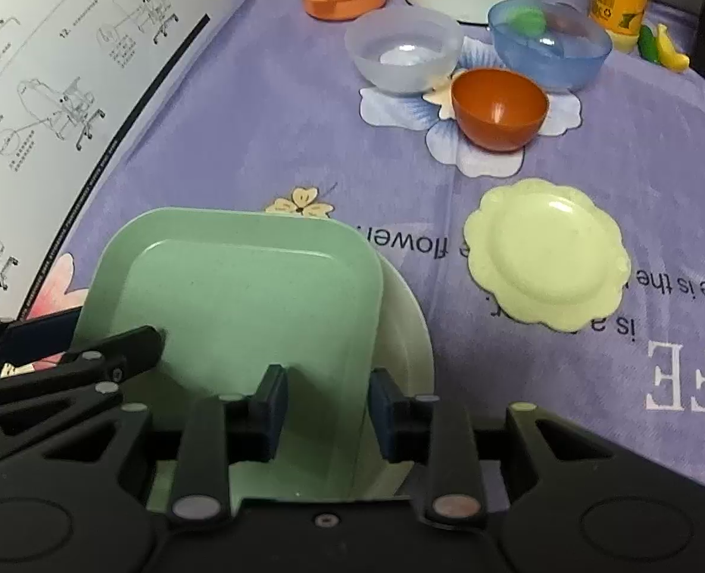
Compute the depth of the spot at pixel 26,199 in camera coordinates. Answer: 29.4 cm
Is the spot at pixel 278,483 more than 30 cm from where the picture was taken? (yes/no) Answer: no
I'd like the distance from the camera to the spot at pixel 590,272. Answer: 22.3 cm
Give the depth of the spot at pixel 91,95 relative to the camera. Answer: 32.3 cm
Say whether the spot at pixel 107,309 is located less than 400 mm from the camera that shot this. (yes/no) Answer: yes
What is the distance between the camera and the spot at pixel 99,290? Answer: 18.9 cm
